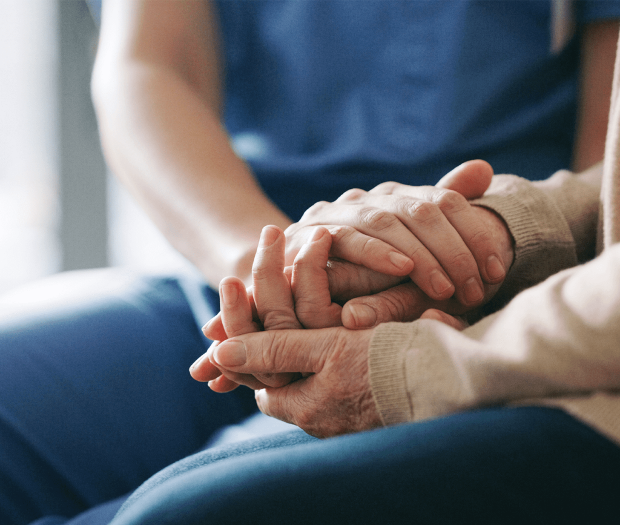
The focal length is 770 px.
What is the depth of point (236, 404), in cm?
56.6
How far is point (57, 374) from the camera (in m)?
0.489
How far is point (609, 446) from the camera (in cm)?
29.2
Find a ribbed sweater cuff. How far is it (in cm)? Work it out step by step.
Location: (528, 233)
Edges: (514, 176), (540, 281)
Apparent size = √((540 - 514)² + (281 - 176)²) = 108 px
True size ≈ 6.2 cm
Distance = focal length × true size / apparent size = 770 × 6.2 / 108 = 44.2 cm
